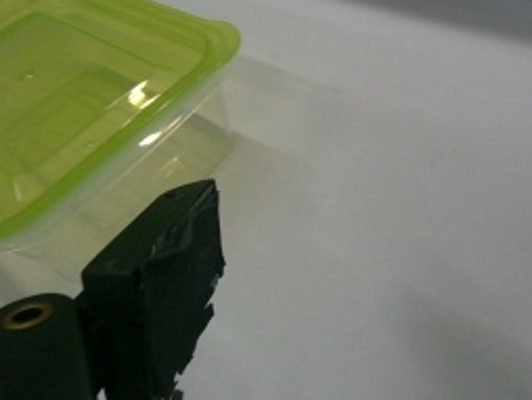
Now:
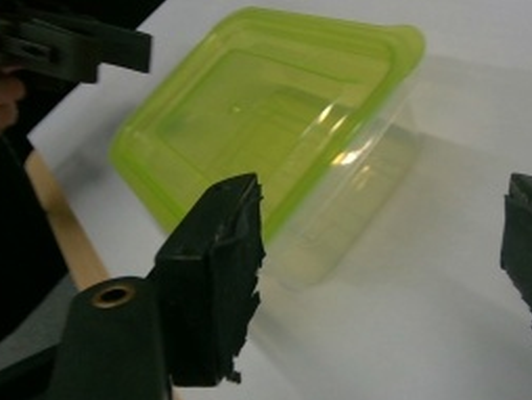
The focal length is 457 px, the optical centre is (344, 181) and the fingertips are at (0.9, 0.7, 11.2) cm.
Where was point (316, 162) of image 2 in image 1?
[110, 141]
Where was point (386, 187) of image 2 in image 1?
[191, 179]
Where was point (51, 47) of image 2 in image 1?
out of view
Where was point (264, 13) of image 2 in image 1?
out of view
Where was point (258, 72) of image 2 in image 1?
[63, 41]
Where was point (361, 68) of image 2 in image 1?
[174, 54]
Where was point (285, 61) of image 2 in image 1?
[96, 35]
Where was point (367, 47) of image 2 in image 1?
[183, 35]
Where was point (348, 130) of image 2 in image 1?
[150, 114]
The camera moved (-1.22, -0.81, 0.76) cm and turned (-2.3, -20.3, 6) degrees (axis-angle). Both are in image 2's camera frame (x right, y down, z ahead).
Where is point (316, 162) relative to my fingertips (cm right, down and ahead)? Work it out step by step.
Same point in image 1: (110, 141)
Lens distortion: small
With the camera's turn undone = (110, 141) rotated by (2.3, 20.3, -6) degrees = (285, 142)
Shift in x = 285 − 316 = -31 px
Pixels from centre = 285 − 344 = -59 px
Depth = (focal length × move right − pixels from centre × move ahead) / shift = (457 × (-1.22) − (-59) × 0.76) / (-31) = (-557.54 − (-44.84)) / (-31) = -512.7 / (-31) = 16.5 cm
Right of the camera = (x − centre x) × depth / focal length = (316 − 344) × 16.5 / 457 = -1.0 cm
Down from the camera = (y − centre y) × depth / focal length = (162 − 181) × 16.5 / 457 = -0.7 cm
From the fingertips = (right, down, depth) − fingertips = (-1.0, -0.7, 16.5) − (0.9, 0.7, 11.2) = (-1.9, -1.4, 5.3) cm
Would the fingertips close on that exact spot? no
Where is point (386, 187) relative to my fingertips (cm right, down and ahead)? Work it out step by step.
Same point in image 1: (191, 179)
Lens distortion: small
With the camera's turn undone = (191, 179) rotated by (2.3, 20.3, -6) degrees = (358, 168)
Shift in x = 358 − 386 = -28 px
Pixels from centre = 358 − 344 = 14 px
Depth = (focal length × move right − pixels from centre × move ahead) / shift = (457 × (-1.22) − 14 × 0.76) / (-28) = (-557.54 − 10.64) / (-28) = -568.18 / (-28) = 20.3 cm
Right of the camera = (x − centre x) × depth / focal length = (386 − 344) × 20.3 / 457 = 1.9 cm
Down from the camera = (y − centre y) × depth / focal length = (187 − 181) × 20.3 / 457 = 0.3 cm
From the fingertips = (right, down, depth) − fingertips = (1.9, 0.3, 20.3) − (0.9, 0.7, 11.2) = (1.0, -0.4, 9.1) cm
Would the fingertips close on that exact spot? no
